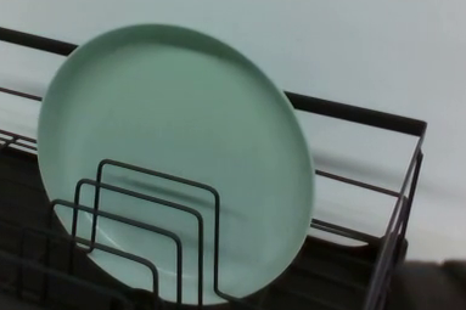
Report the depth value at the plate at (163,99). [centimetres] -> 43.5 centimetres.
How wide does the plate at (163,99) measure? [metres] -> 0.176 metres.
